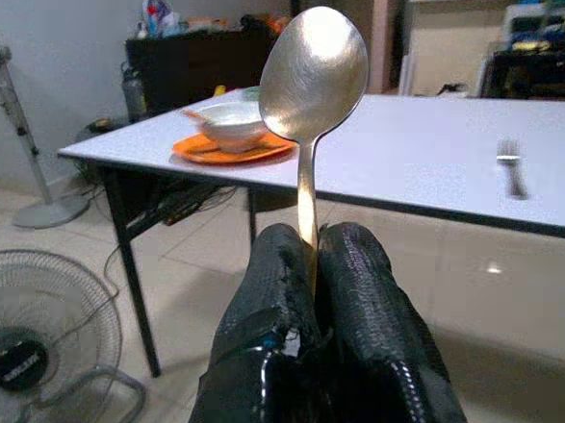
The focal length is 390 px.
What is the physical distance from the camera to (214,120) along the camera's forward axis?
65.0 centimetres

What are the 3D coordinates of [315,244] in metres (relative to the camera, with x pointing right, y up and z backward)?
(0.008, -0.008, -0.097)

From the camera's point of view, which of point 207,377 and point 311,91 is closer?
point 207,377

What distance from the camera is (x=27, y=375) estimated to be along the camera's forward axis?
72.1 cm

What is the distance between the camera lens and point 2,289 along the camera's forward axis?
75.2cm

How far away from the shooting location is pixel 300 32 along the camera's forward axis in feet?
0.421

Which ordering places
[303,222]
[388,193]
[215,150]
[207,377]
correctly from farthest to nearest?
[215,150] > [388,193] > [303,222] > [207,377]

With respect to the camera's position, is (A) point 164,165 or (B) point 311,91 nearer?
(B) point 311,91

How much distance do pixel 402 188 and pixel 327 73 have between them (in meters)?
0.371

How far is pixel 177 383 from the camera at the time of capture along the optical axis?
97.9 cm

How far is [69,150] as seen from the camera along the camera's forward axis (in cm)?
74.4

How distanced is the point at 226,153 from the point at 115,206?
31.0cm

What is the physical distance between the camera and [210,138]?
0.601 m

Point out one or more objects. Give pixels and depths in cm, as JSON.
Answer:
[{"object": "shiny metal spoon", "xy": [312, 74], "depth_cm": 12.5}]

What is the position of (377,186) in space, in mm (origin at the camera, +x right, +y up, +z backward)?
(120, 32, -483)

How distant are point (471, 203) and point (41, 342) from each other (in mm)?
790

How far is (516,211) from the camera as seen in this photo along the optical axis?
405 millimetres

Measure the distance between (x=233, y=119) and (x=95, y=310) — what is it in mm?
562
